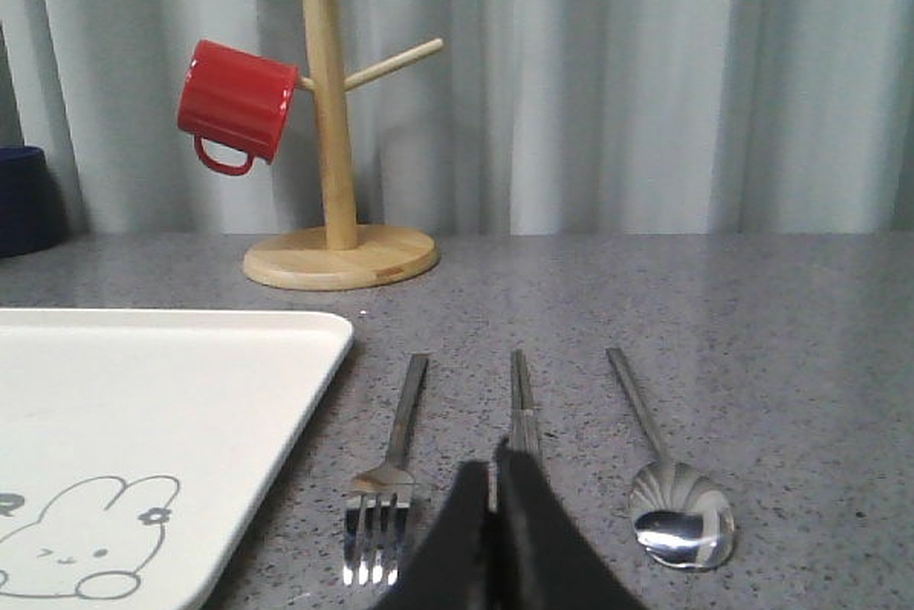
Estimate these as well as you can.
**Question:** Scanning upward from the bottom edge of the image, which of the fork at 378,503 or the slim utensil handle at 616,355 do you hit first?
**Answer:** the fork

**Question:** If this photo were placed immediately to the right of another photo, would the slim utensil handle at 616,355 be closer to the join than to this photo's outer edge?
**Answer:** no

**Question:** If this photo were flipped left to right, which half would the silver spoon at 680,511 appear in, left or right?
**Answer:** left

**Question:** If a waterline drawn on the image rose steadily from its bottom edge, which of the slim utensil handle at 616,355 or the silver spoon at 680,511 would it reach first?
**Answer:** the silver spoon

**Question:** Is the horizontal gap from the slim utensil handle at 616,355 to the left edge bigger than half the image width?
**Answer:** yes

